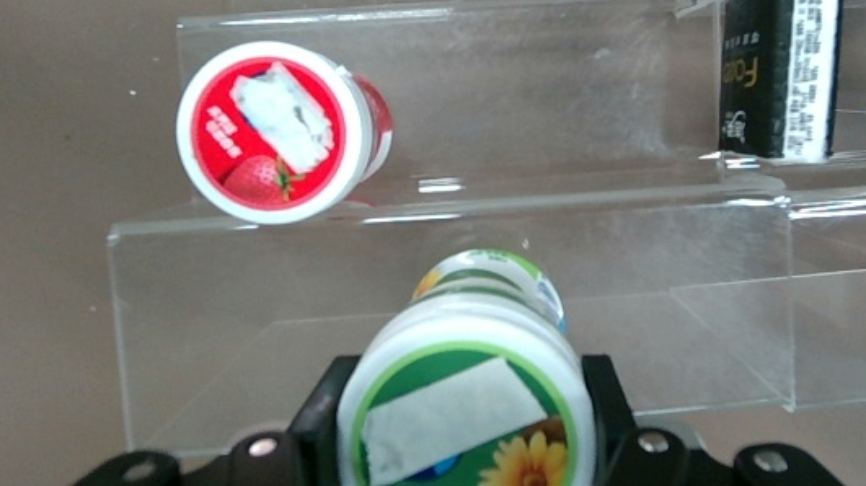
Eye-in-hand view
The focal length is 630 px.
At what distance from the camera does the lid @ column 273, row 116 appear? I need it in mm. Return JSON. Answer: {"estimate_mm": 183}
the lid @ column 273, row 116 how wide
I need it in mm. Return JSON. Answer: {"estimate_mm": 56}
